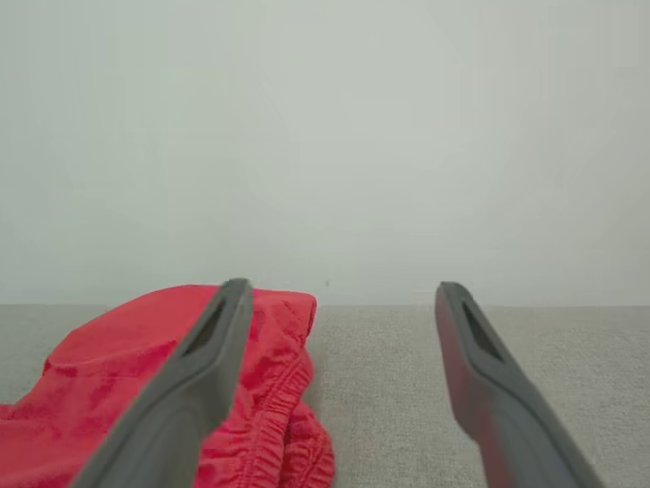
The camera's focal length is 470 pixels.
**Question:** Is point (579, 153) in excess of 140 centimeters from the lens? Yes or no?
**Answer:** no

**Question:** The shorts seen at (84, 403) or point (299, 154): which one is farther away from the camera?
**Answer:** point (299, 154)

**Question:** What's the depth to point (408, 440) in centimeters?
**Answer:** 26.5

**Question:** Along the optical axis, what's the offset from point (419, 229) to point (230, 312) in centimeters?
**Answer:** -58.6

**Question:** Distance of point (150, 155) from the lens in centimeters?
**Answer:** 71.7

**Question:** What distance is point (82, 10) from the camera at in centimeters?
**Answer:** 67.5

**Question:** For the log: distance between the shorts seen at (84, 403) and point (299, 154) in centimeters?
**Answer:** 47.5

